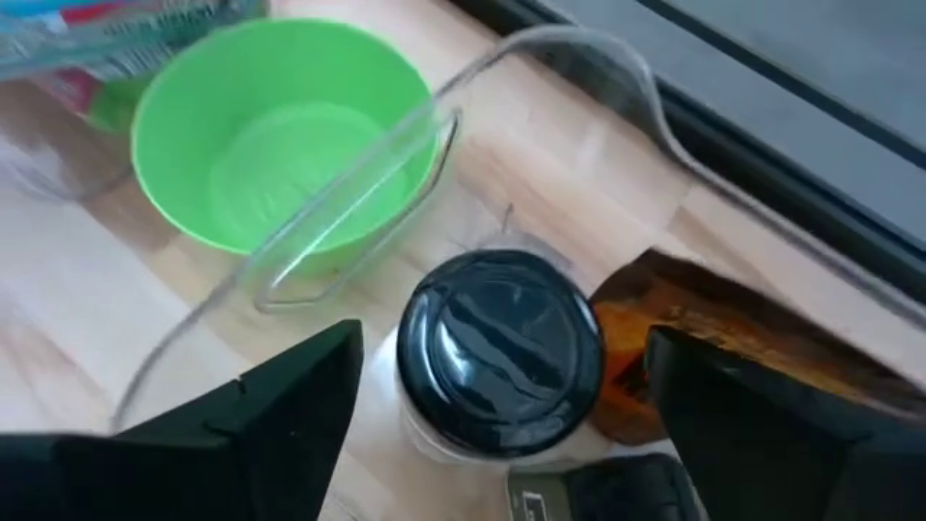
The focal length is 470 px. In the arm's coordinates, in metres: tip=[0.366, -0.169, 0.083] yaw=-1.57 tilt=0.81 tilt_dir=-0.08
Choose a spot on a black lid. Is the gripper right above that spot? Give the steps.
Black lid: pixel (498, 348)
Where the gripper would land: (508, 341)
Offset right in the image ≈ -0.004 m
Offset up in the image ≈ -0.005 m
Image right, in the arm's axes = (cos(yaw), sin(yaw)) = (cos(-1.57), sin(-1.57)) = (0.001, -1.000)
Image up, in the arm's axes = (-sin(yaw), cos(yaw)) = (1.000, 0.001)
Move = offset right × image right + offset up × image up = -0.004 × (0.001, -1.000) + (-0.005) × (1.000, 0.001) = (-0.005, 0.004) m
New position = tip + move = (0.366, -0.169) + (-0.005, 0.004) = (0.361, -0.165) m
Length of the move = √((-0.005)² + 0.004²) = 0.006 m
Lined up (within 0.02 m)? 0.006 < 0.02, so yes
